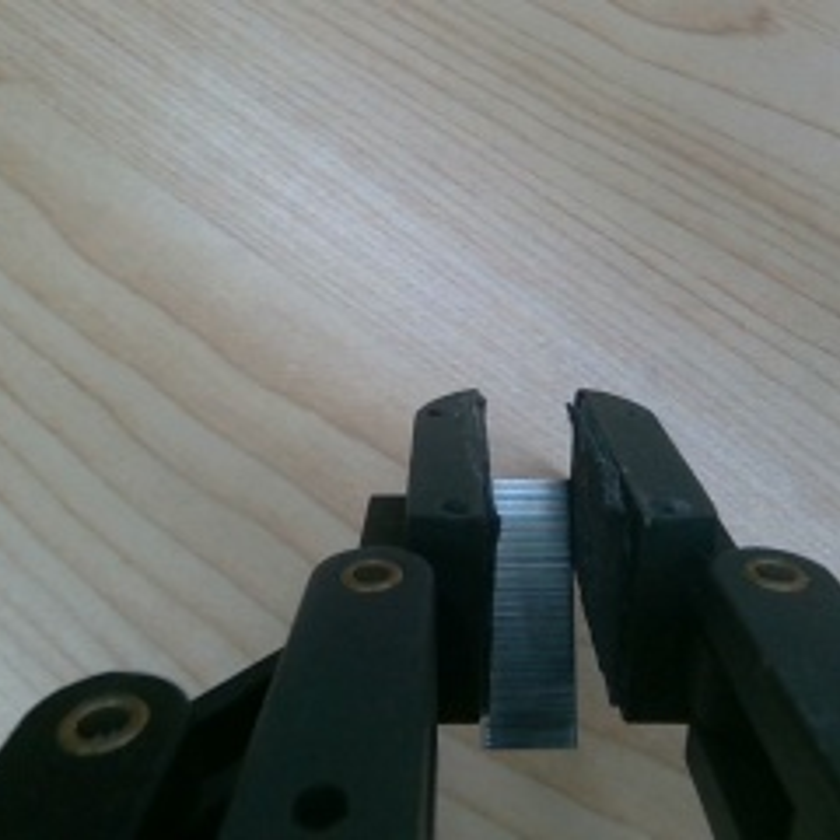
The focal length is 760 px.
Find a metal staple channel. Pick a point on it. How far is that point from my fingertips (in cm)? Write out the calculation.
Where the fingertips would meet: at (527, 463), depth ≈ 11.2 cm
Metal staple channel: at (533, 677), depth ≈ 8.2 cm
Forward = object depth - fingertip depth = 8.2 - 11.2 = -3.0 cm
Right of the fingertips ≈ -0.2 cm
Down from the fingertips ≈ 2.1 cm
Total distance = √(forward² + right² + down²) = √((-3.0)² + (-0.2)² + 2.1²) = 3.7 cm
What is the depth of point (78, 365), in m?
0.141
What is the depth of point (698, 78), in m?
0.145
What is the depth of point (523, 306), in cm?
13.9
